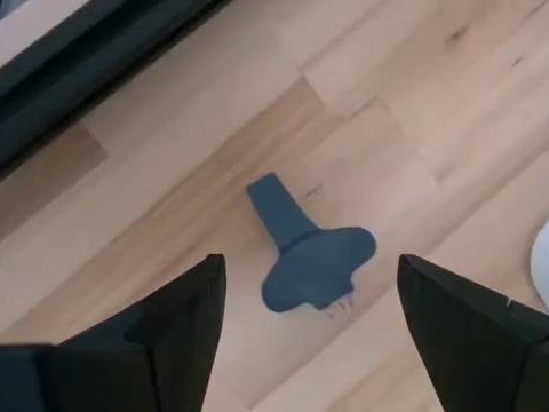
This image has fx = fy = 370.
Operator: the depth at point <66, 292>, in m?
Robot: Depth: 0.144 m.
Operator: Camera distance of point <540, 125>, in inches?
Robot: It's about 6.5 in away.
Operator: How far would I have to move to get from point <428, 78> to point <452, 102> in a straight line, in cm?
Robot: Roughly 1.5 cm in a straight line.
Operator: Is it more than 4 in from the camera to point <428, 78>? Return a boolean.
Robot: true
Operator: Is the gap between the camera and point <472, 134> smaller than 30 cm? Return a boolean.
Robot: true
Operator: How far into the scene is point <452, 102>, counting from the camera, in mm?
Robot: Looks like 158 mm.
